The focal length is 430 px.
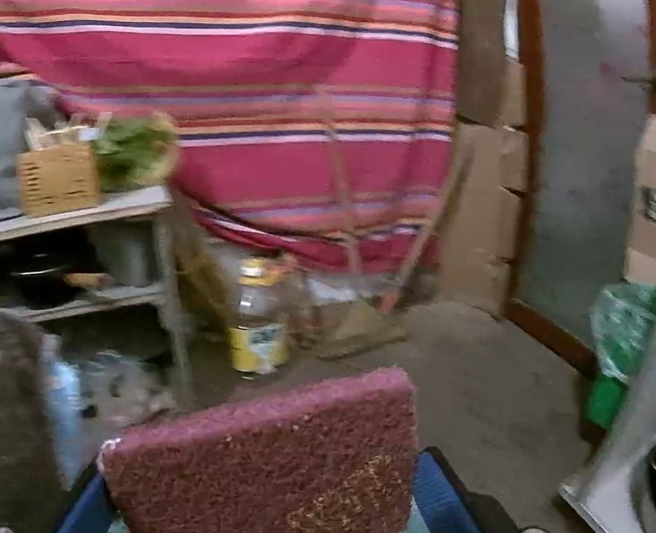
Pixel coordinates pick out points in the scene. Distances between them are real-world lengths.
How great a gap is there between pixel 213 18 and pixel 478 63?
91.8 cm

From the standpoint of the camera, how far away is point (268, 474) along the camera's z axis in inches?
3.68

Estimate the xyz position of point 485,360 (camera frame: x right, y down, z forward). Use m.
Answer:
(0.511, 0.281, 1.284)

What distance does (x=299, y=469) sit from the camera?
0.312ft

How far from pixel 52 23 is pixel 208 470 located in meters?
1.197

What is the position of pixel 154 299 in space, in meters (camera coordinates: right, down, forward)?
(-0.348, 0.060, 0.812)

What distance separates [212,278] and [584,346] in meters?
1.193

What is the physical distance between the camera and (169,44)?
974 millimetres

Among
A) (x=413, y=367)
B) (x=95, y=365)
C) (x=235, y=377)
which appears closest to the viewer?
(x=95, y=365)

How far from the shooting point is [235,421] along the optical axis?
0.301ft

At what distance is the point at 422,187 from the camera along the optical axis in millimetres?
1470

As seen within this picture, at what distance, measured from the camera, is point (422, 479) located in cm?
9.9

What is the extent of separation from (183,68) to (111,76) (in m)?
0.190

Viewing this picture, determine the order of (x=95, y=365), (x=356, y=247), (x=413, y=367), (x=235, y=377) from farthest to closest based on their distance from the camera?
(x=356, y=247) → (x=413, y=367) → (x=235, y=377) → (x=95, y=365)

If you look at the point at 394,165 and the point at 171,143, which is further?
the point at 394,165

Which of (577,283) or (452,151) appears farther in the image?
(452,151)

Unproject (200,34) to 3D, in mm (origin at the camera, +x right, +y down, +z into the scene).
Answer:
(-313, -643, 1003)

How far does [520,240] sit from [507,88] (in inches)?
21.36

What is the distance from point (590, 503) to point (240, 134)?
122.0cm

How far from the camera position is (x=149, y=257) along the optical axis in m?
0.805

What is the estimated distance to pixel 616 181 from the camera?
41.54 inches

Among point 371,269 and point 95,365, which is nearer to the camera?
point 95,365

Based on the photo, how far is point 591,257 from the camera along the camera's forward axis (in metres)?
1.183
